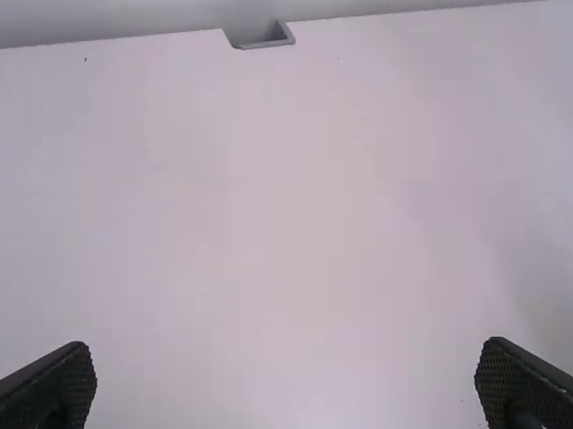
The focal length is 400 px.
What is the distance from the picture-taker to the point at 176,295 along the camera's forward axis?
247 mm

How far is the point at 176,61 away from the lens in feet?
1.122

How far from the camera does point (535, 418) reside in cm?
7.4

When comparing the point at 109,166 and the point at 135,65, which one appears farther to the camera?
the point at 135,65

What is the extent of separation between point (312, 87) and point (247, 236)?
0.166 metres

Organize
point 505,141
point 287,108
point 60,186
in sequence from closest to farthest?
point 60,186 → point 287,108 → point 505,141

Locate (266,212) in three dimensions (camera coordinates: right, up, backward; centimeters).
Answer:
(-1.5, 0.1, -29.1)

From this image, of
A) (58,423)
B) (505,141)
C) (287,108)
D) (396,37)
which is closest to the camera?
(58,423)

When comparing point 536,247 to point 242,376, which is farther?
point 536,247

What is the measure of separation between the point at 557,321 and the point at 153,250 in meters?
0.306

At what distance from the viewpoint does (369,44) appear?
1.375 feet

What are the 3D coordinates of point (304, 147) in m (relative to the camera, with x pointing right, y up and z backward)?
(0.015, 0.055, -0.329)

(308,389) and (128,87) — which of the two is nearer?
(308,389)

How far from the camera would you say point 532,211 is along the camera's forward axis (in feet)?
1.179

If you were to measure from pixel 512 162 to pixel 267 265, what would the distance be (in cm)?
27.1

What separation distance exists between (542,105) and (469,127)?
0.397 ft

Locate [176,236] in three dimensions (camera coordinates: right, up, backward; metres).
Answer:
(-0.073, -0.015, -0.265)

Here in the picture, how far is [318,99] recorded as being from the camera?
1.185 ft

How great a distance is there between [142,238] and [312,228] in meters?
0.118

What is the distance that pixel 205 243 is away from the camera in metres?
0.268

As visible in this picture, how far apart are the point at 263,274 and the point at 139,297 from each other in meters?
0.079

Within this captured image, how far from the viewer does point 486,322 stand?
0.292m

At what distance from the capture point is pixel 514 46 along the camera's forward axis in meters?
0.489
